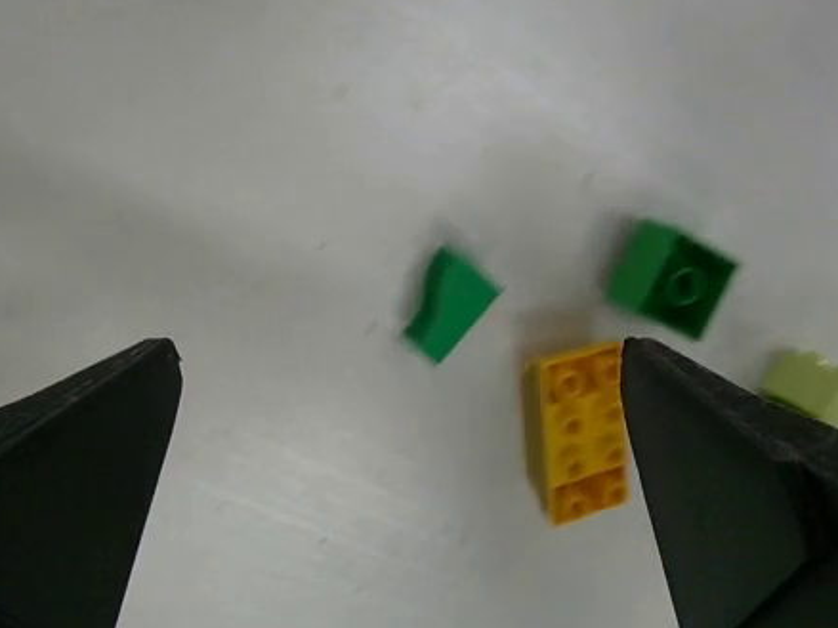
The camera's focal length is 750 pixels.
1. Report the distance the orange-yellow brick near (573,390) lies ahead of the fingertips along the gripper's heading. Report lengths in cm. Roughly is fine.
4 cm.
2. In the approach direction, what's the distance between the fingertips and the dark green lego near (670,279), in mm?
75 mm.
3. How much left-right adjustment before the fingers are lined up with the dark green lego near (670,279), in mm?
89 mm to the right.
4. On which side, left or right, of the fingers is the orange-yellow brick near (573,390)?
Right.
